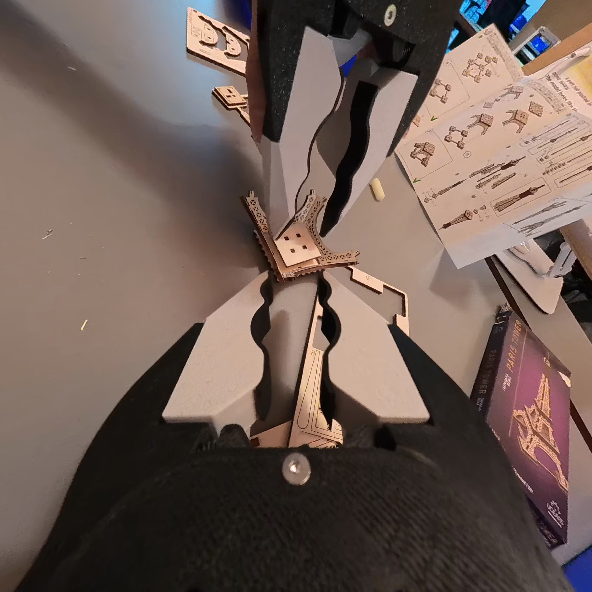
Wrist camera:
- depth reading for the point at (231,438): 5.8 centimetres
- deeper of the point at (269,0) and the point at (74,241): the point at (74,241)
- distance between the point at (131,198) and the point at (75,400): 12.4 centimetres
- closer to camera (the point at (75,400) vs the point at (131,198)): the point at (75,400)
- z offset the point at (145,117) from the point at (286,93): 9.0 centimetres
